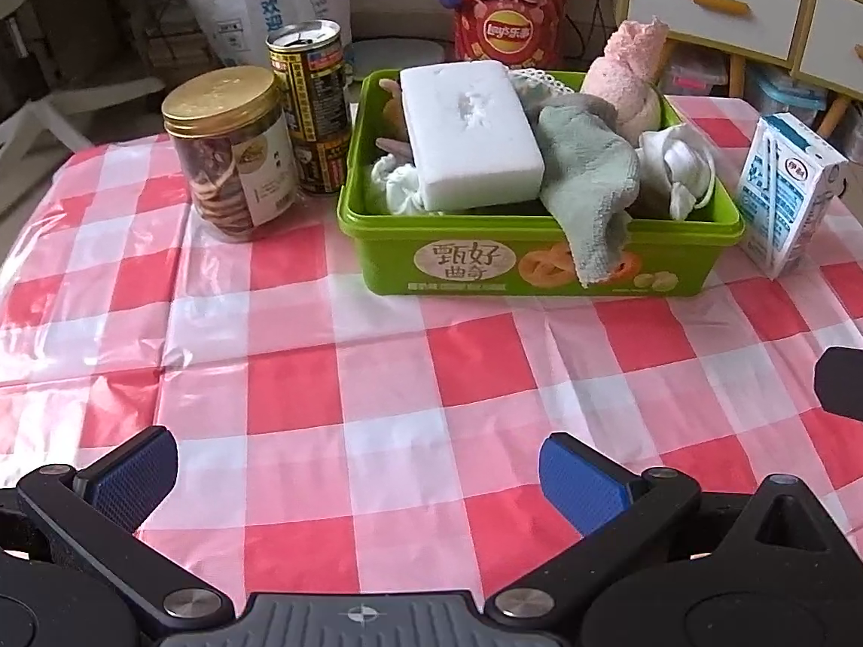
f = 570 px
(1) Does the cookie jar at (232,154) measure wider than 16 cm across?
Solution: No.
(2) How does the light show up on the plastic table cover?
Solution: It makes shiny, pale reflections on the creased plastic, mostly towards the left side.
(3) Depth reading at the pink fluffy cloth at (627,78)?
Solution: 37.5 cm.
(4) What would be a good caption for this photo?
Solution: A robot gripper faces a table with a red and white checked cover, holding a tub of cloths, a jar, cans and a drink carton.
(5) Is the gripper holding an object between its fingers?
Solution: No, there is nothing between the gripper's fingers.
